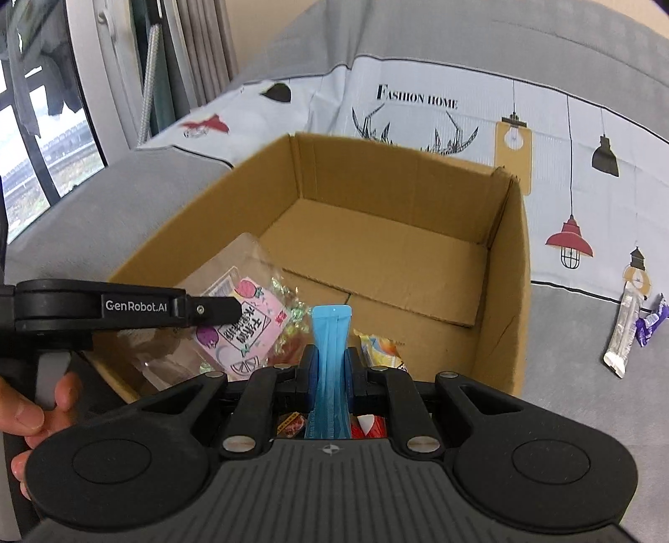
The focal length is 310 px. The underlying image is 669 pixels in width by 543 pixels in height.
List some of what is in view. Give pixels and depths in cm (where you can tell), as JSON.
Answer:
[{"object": "purple wrapper", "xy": [650, 322]}, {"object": "silver stick packet", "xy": [625, 330]}, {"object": "open cardboard box", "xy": [401, 167], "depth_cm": 33.3}, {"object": "patterned white cover", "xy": [418, 100], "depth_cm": 40.5}, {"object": "blue stick packet", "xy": [331, 346], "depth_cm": 14.2}, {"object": "window", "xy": [42, 125]}]

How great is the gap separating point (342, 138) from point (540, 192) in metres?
0.288

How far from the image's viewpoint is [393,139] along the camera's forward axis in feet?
1.378

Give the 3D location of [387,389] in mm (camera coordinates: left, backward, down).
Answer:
(-16, -86, 31)

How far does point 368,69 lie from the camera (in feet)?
1.389

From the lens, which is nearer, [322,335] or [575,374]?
[322,335]

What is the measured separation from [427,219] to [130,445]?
36.7cm

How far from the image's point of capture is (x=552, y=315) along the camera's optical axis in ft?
0.989

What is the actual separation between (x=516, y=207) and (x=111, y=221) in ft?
1.264

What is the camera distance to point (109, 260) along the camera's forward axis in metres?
0.220

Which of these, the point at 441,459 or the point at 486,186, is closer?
the point at 441,459

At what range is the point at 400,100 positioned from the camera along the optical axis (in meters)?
0.413

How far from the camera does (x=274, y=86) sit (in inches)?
18.14

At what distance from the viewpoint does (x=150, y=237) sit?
236 mm

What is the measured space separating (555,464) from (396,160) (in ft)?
1.107

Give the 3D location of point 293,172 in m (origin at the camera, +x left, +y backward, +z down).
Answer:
(0.054, -0.400, -0.148)

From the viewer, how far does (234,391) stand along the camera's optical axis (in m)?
0.086
